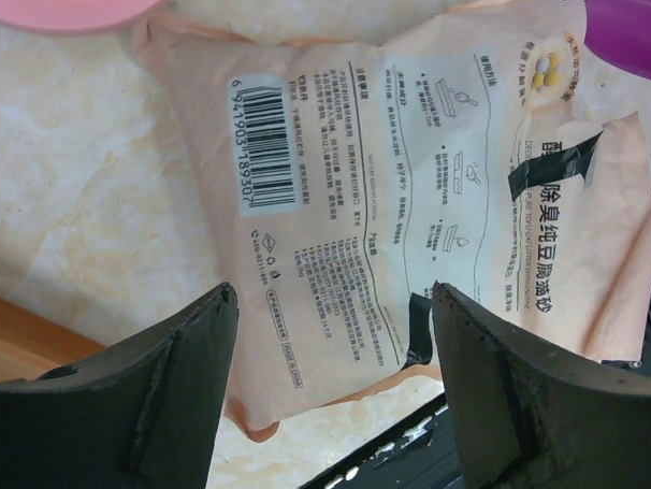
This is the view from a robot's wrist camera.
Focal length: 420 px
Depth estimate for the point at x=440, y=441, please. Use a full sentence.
In camera coordinates, the point at x=440, y=441 has a depth of 13.6 inches.
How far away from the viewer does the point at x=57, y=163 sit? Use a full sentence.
The distance from the camera to the point at x=57, y=163 is 9.7 inches.
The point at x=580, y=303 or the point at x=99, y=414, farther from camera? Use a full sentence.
Between the point at x=580, y=303 and the point at x=99, y=414, the greater distance from the camera belongs to the point at x=580, y=303.
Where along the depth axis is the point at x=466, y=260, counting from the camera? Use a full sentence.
Along the camera's viewing axis, the point at x=466, y=260 is 10.5 inches out.
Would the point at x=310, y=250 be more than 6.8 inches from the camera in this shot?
yes
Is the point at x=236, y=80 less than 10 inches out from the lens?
yes
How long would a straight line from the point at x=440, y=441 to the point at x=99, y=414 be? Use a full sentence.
From the point at x=440, y=441 to the point at x=99, y=414 it is 13.4 inches.
